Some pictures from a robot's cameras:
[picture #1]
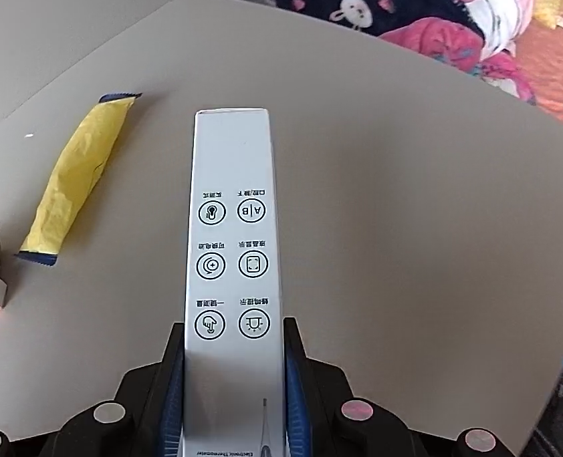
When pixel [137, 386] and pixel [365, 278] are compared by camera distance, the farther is pixel [365, 278].
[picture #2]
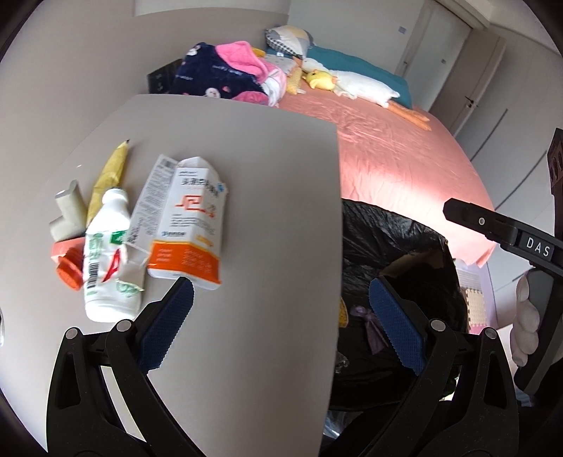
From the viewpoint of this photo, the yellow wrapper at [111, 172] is 20.9 cm away.
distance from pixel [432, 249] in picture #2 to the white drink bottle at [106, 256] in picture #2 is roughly 58.9 cm
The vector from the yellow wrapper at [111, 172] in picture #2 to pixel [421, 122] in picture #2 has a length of 181.6 cm.
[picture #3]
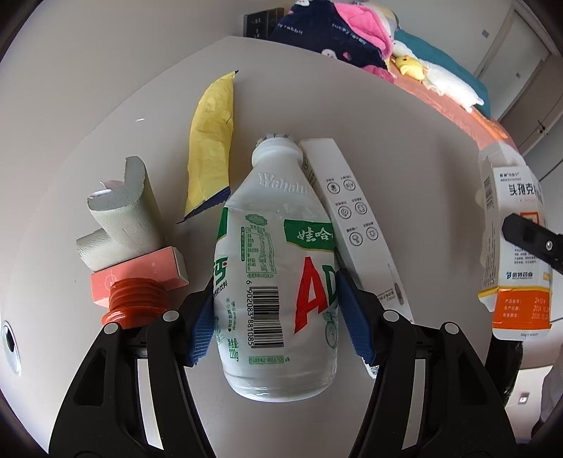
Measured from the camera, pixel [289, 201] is 11.1 cm away.
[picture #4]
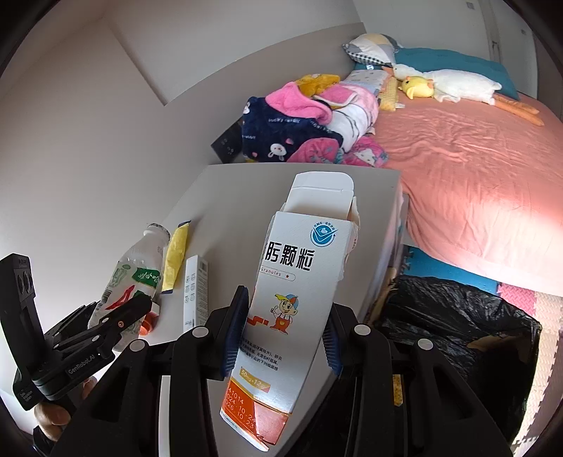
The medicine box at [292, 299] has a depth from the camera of 8.7 cm.
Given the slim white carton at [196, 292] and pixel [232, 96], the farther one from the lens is pixel [232, 96].
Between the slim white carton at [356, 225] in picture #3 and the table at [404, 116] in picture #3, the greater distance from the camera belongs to the table.
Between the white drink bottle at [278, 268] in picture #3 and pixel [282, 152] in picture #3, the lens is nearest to the white drink bottle at [278, 268] in picture #3.
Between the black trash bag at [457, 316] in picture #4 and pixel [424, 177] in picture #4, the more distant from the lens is pixel [424, 177] in picture #4.
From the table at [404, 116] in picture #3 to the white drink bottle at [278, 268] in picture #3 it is 26.1 cm.
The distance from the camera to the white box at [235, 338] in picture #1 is 10.3 cm.
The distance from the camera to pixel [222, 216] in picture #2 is 21.4 cm.
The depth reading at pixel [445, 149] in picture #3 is 21.2 cm.
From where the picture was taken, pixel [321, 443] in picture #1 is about 7.1 cm away.
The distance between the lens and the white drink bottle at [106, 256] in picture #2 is 14.9 cm.
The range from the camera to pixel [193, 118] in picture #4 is 48.3 cm.
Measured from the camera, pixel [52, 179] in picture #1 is 24.2 cm away.
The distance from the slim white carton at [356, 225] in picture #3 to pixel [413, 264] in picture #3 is 7.2 cm.
